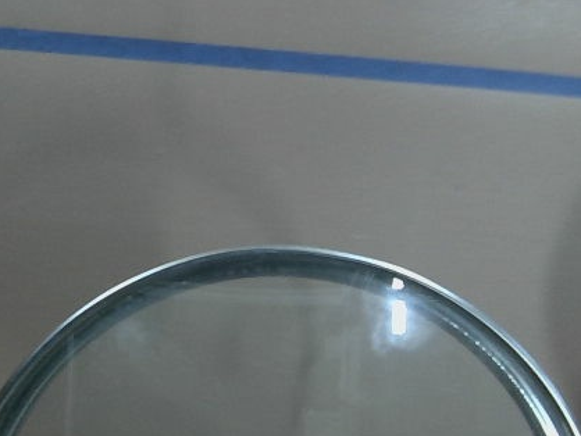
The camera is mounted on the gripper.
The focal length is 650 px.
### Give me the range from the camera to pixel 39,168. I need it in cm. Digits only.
28.4

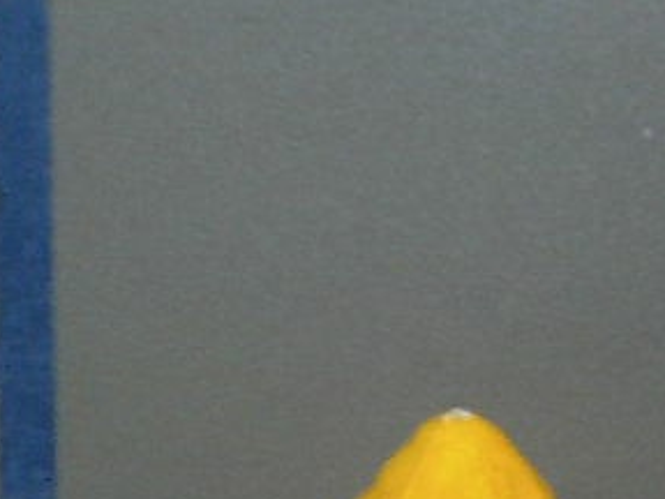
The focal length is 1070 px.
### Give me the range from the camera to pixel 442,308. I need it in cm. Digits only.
16.2

